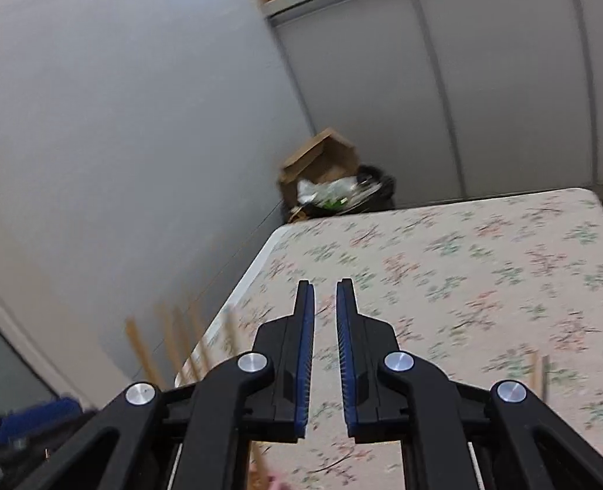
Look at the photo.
(1) which is nearer, the point at (158, 106) or the point at (399, 411)
Solution: The point at (399, 411)
(2) which is nearer, the point at (285, 281) or the point at (196, 316)
Solution: The point at (285, 281)
(3) which is nearer, the point at (25, 288) or the point at (261, 41)
Solution: The point at (25, 288)
(4) how far away is the point at (324, 428) from the camera in this shot
Solution: 336 millimeters
